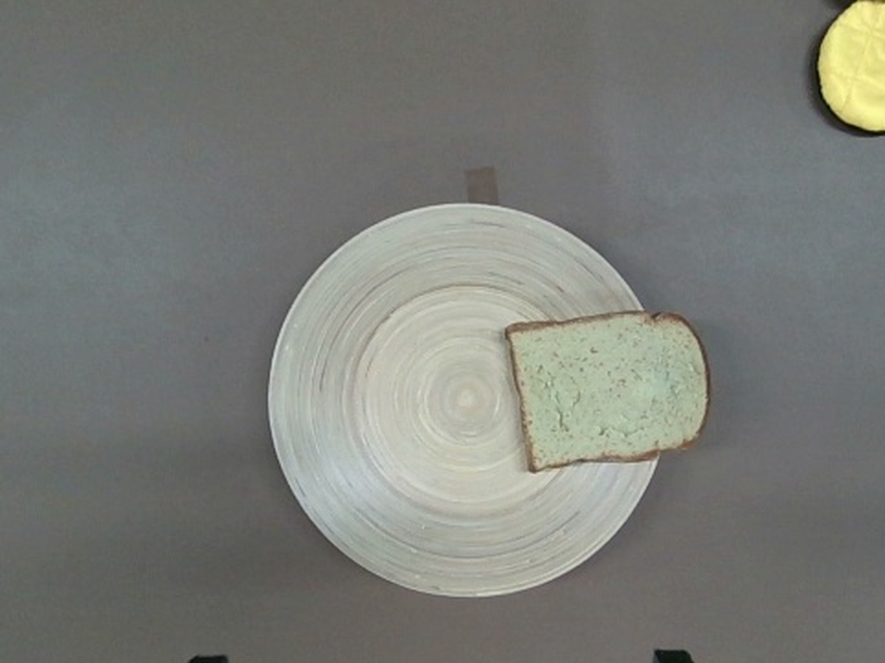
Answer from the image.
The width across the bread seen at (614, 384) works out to 139 millimeters.
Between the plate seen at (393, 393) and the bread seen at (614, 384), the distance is 174 millimeters.
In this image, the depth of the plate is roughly 570 millimeters.
